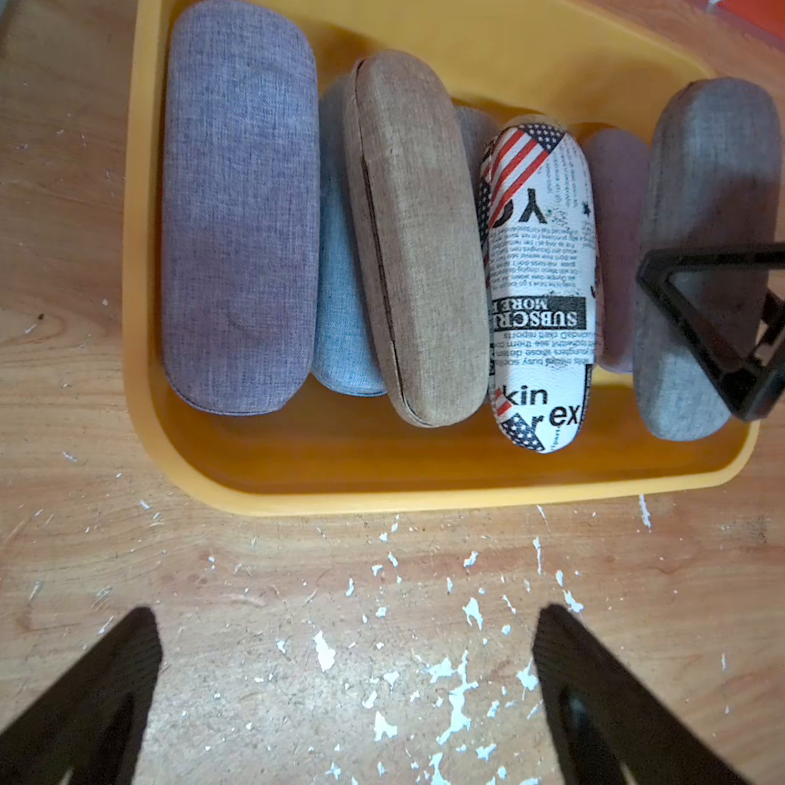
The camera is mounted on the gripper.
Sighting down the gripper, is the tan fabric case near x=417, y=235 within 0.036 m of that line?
No.
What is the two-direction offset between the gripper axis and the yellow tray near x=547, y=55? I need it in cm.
12.2 cm right, 13.2 cm up.
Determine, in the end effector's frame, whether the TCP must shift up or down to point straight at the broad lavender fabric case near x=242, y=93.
Up.
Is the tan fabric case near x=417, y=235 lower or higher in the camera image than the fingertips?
Higher.
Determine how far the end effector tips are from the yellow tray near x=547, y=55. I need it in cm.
30.8 cm.
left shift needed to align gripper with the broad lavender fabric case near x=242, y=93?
Yes.
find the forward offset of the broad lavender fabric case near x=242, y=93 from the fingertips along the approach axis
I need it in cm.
14.3 cm.
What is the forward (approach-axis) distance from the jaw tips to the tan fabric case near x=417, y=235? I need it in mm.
131 mm.
